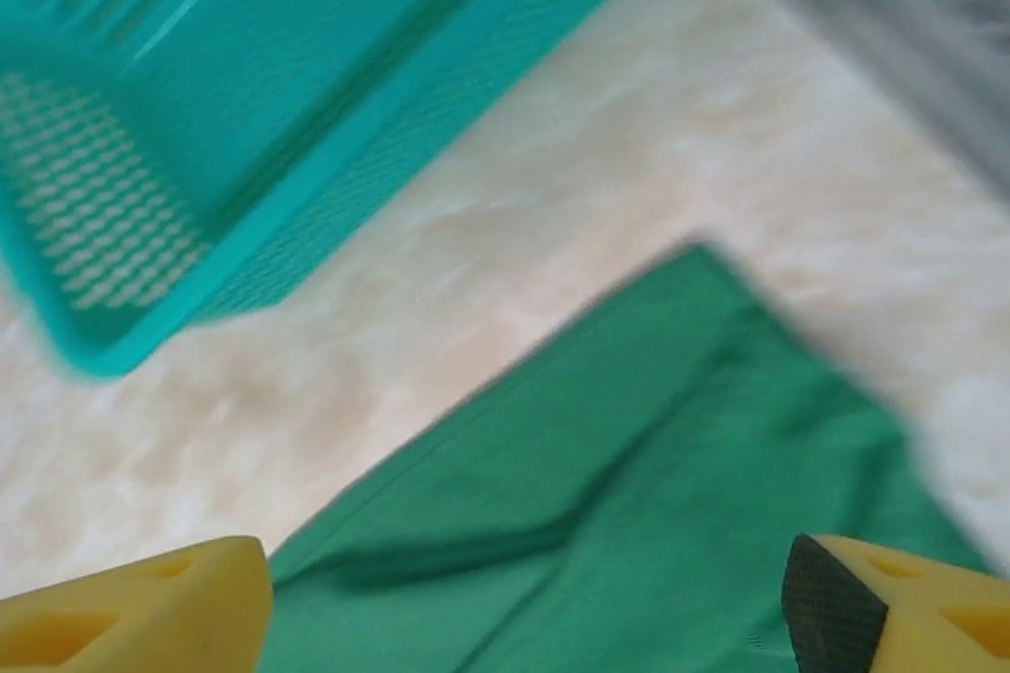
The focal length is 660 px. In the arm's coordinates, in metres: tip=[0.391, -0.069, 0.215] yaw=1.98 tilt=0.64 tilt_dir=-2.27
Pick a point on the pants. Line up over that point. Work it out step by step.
Pants: at (660, 497)
Spot straight below the gripper: (678, 451)
Error right in the picture ~ -0.008 m
Error up in the picture ~ -0.021 m
Picture right, in the arm's axes = (cos(yaw), sin(yaw)) = (cos(1.98), sin(1.98)) = (-0.398, 0.917)
Picture up, in the arm's axes = (-sin(yaw), cos(yaw)) = (-0.917, -0.398)
Move = error right * picture right + error up * picture up = -0.008 * (-0.398, 0.917) + (-0.021) * (-0.917, -0.398) = (0.022, 0.001) m
New position = tip + move = (0.391, -0.069) + (0.022, 0.001) = (0.413, -0.068) m
Distance to move = sqrt(0.022**2 + 0.001**2) = 0.022 m
Lined up to begin with (within 0.02 m)? 0.022 >= 0.02, so no
